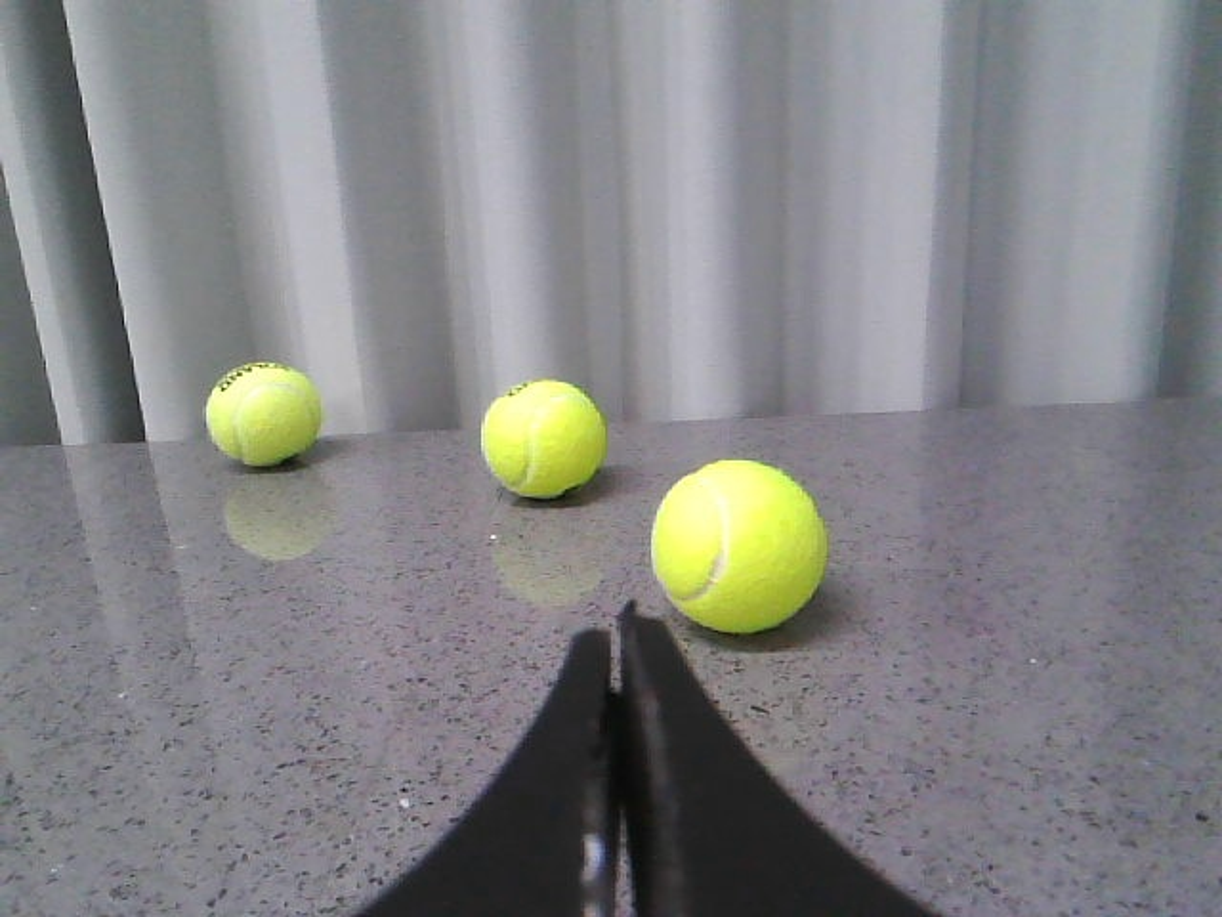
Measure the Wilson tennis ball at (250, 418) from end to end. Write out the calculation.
True size: about 6.9 cm
Endpoints: (212, 438), (314, 387)
Size in pixels = sqrt((314 - 212)^2 + (438 - 387)^2) = 114 px
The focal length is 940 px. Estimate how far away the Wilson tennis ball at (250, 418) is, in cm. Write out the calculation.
Depth = focal length * true size / size in pixels = 940 * 6.9 / 114 = 56.9 cm
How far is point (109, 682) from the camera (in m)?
0.36
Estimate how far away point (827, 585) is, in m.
0.40
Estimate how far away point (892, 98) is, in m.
0.62
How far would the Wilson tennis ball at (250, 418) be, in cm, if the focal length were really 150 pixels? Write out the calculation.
Depth = focal length * true size / size in pixels = 150 * 6.9 / 114 = 9.1 cm
